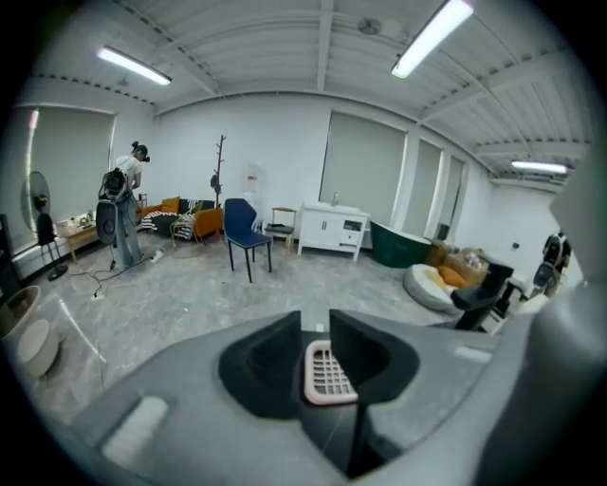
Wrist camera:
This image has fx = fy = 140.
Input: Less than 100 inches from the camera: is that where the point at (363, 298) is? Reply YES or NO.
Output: YES
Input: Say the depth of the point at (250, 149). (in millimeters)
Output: I'd say 2167 millimeters.
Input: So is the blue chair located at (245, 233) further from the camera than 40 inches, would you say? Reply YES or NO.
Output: YES
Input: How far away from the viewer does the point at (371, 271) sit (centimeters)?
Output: Looks like 201.7 centimeters.
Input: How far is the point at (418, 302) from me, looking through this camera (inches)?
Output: Roughly 53.7 inches.
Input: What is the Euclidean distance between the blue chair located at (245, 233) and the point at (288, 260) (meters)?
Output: About 0.715 meters.
